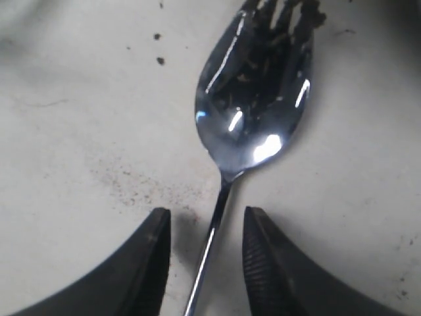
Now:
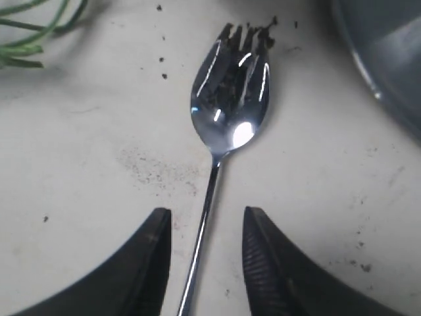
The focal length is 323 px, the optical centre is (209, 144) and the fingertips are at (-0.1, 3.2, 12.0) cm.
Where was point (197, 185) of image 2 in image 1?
[198, 211]
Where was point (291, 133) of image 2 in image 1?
[330, 149]
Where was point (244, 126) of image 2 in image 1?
[268, 137]
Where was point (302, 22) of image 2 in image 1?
out of view
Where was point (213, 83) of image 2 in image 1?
[229, 76]
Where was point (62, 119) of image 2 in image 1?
[16, 114]
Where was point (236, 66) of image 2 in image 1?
[264, 51]
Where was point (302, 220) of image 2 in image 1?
[334, 261]
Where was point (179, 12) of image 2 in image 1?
out of view
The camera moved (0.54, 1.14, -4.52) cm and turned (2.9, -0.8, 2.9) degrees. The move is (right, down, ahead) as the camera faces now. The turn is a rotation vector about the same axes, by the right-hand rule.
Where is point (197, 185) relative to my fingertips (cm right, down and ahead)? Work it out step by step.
Same point in image 1: (198, 211)
Lens distortion: small
Without the rotation = (198, 211) rotated by (-2.9, 0.8, -2.9) degrees = (206, 229)
Shift in y = 229 − 185 = 44 px
Pixels from centre = 229 − 144 = 85 px
Depth = (focal length × move down − pixels from centre × move ahead) ÷ shift = (323 × 1.14 − 85 × (-4.52)) ÷ 44 = (368.22 − (-384.2)) ÷ 44 = 752.42 ÷ 44 = 17.1 cm
Right of the camera = (x − centre x) × depth ÷ focal length = (197 − 209) × 17.1 ÷ 323 = -0.6 cm
Down from the camera = (y − centre y) × depth ÷ focal length = (185 − 144) × 17.1 ÷ 323 = 2.2 cm
From the fingertips = (right, down, depth) − fingertips = (-0.6, 2.2, 17.1) − (-0.1, 3.2, 12.0) = (-0.5, -1.0, 5.1) cm
If I closed now, would that point be between the fingertips? no
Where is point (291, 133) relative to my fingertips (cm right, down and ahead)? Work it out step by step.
Same point in image 1: (330, 149)
Lens distortion: small
Without the rotation = (330, 149) rotated by (-2.9, 0.8, -2.9) degrees = (336, 159)
Shift in x = 336 − 291 = 45 px
Pixels from centre = 336 − 209 = 127 px
Depth = (focal length × move right − pixels from centre × move ahead) ÷ shift = (323 × 0.54 − 127 × (-4.52)) ÷ 45 = (174.42 − (-574.04)) ÷ 45 = 748.46 ÷ 45 = 16.6 cm
Right of the camera = (x − centre x) × depth ÷ focal length = (291 − 209) × 16.6 ÷ 323 = 4.2 cm
Down from the camera = (y − centre y) × depth ÷ focal length = (133 − 144) × 16.6 ÷ 323 = -0.6 cm
From the fingertips = (right, down, depth) − fingertips = (4.2, -0.6, 16.6) − (-0.1, 3.2, 12.0) = (4.3, -3.8, 4.6) cm
If I closed now, would that point be between the fingertips? no
